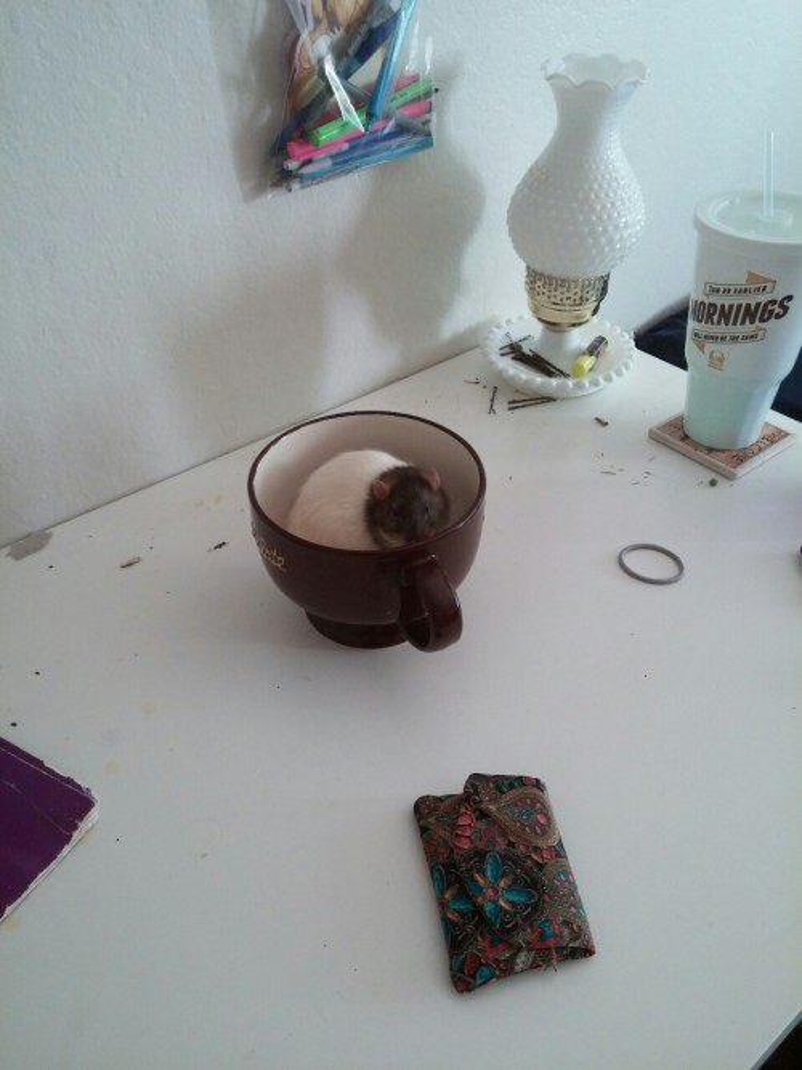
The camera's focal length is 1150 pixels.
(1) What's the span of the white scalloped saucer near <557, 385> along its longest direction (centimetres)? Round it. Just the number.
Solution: 13
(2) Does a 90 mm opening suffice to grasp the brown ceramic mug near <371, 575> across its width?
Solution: No.
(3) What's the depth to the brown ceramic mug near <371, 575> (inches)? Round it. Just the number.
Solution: 27
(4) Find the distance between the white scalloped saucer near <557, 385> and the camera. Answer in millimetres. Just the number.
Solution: 991
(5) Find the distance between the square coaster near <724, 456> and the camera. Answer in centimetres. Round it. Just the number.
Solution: 92
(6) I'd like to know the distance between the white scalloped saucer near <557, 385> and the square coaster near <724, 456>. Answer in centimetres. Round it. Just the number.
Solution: 16
